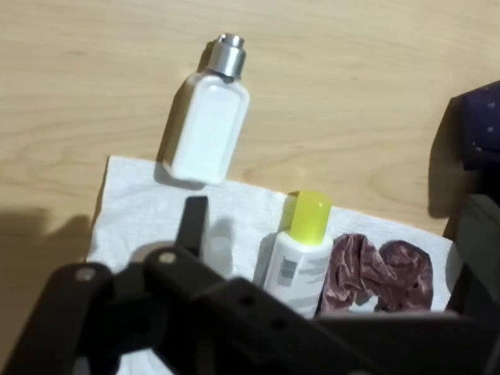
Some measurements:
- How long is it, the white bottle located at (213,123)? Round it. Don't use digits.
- eight centimetres
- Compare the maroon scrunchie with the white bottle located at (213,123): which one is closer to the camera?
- the white bottle
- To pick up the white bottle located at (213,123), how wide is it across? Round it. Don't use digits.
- four centimetres
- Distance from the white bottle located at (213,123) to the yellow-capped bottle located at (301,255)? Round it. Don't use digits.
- ten centimetres
